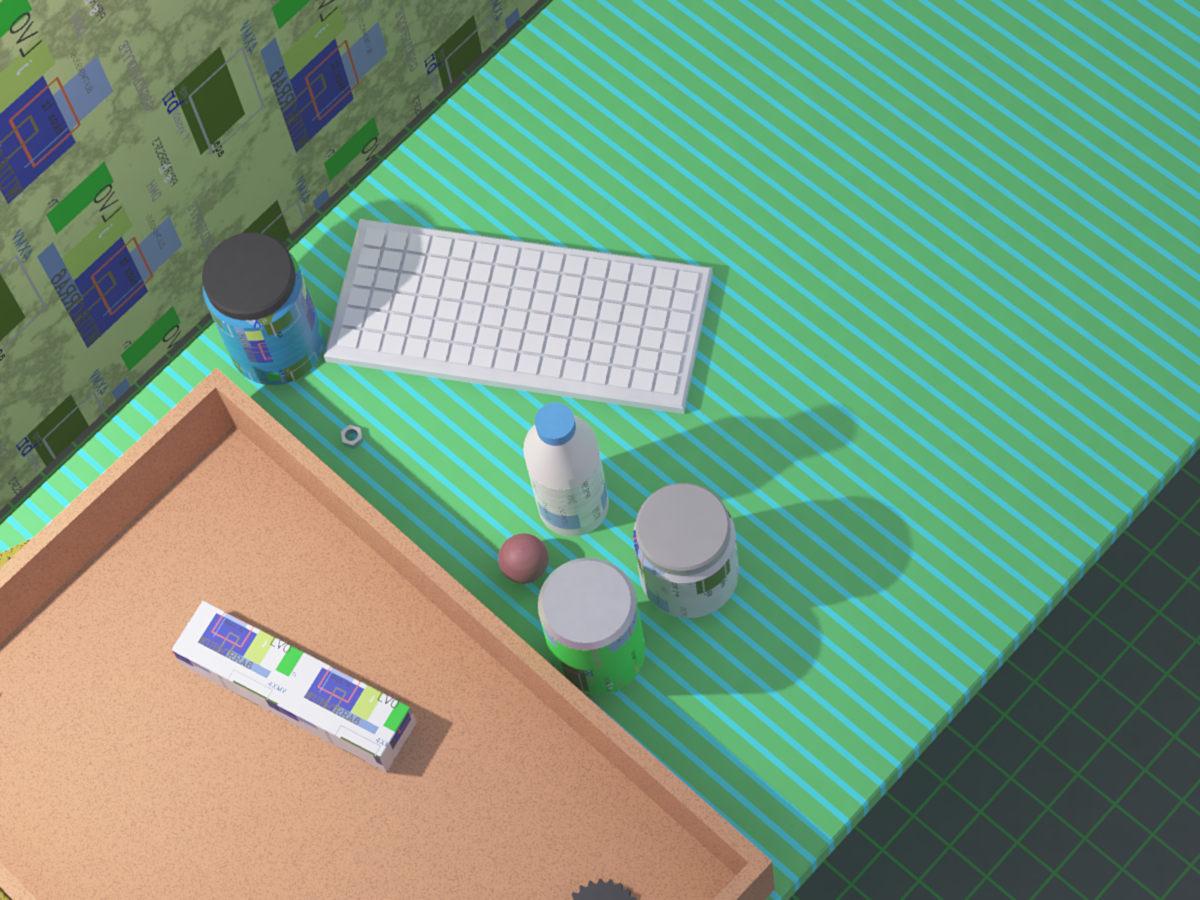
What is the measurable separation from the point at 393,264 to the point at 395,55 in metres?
0.710

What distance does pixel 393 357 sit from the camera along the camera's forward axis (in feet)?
7.657

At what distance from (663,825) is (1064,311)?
1.770ft

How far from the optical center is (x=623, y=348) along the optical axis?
2317mm

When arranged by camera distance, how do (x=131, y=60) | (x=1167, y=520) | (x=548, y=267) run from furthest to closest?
(x=1167, y=520) > (x=131, y=60) > (x=548, y=267)

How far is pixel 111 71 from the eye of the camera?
8.646 ft

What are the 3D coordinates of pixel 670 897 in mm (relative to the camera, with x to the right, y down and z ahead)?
(53, 336, 2138)

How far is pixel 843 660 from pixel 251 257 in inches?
22.15

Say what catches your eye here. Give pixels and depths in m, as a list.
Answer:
- can (592,625): 2.120 m
- jar (262,308): 2.231 m

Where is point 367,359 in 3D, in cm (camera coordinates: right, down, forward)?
(-19.1, -7.4, 233.5)

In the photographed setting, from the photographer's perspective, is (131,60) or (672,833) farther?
(131,60)

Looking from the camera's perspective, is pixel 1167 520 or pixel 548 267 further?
pixel 1167 520

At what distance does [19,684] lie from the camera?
225.1 centimetres

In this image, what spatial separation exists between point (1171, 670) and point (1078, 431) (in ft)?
2.015

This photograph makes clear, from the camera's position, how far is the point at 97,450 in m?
2.337

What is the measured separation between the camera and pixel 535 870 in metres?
2.155

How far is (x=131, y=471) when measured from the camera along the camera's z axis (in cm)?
224.9

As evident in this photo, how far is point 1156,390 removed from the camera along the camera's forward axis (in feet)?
7.486
